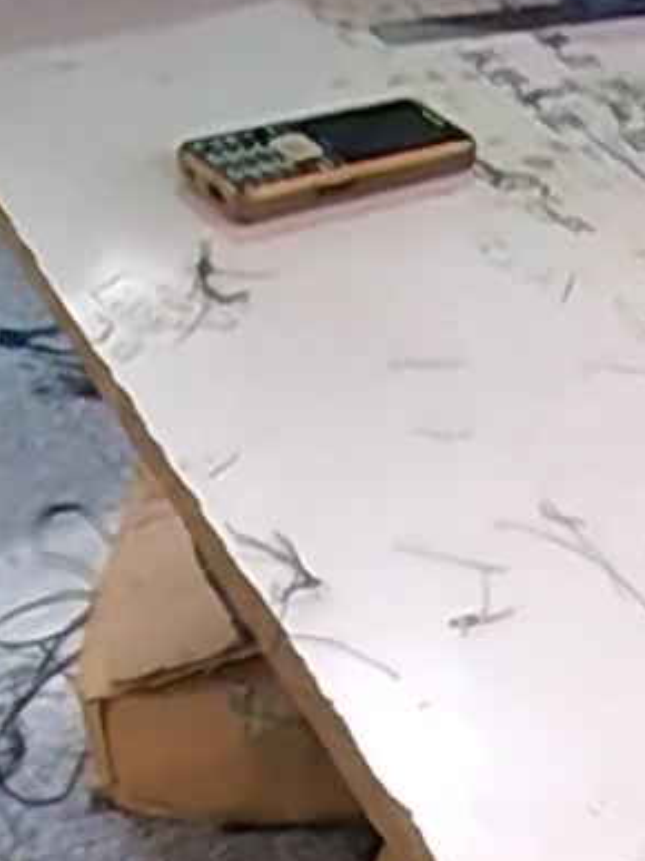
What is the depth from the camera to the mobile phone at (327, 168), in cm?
63.3
